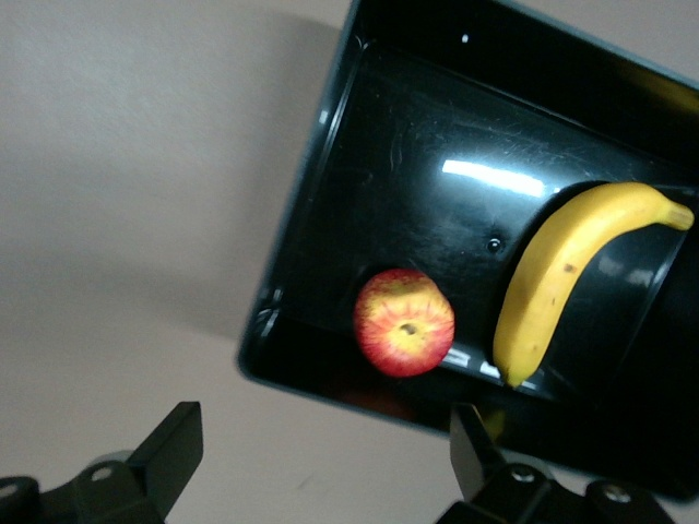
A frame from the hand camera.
whats the distance gripper tips -> the apple
(in centimeters) Roughly is fine. Digits only.
Answer:
12
Estimate the left/right move needed to align the gripper with the yellow banana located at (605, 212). (in centimeters) Roughly is fine. Digits only. Count right as positive.
Answer:
19
